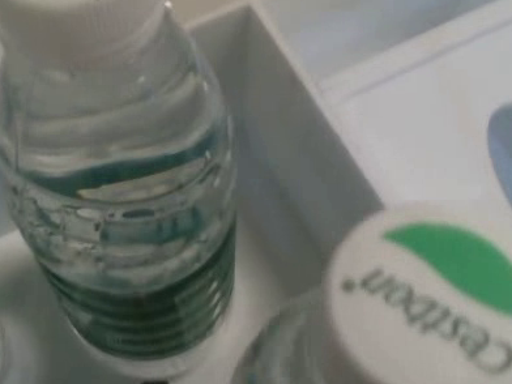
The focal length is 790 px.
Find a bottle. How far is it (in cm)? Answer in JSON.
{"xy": [112, 124], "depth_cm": 16.2}
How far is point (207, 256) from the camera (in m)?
0.216
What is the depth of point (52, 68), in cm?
14.9
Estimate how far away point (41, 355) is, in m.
0.305
